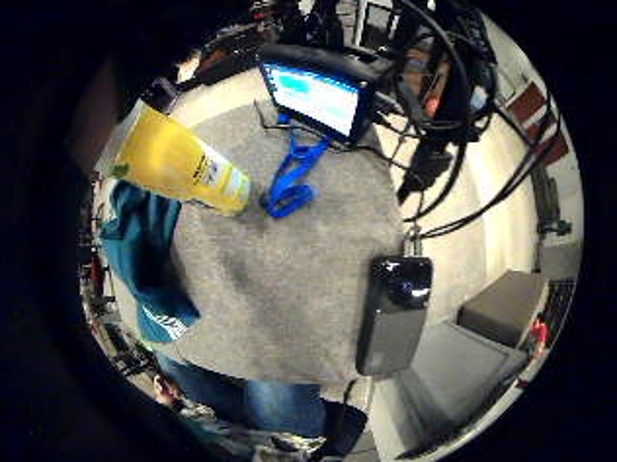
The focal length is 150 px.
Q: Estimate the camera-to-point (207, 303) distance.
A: 0.166 m.
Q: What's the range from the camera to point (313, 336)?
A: 0.151 m.
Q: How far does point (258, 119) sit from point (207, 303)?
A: 0.271 m.
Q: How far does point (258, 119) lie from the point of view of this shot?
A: 0.177 m.
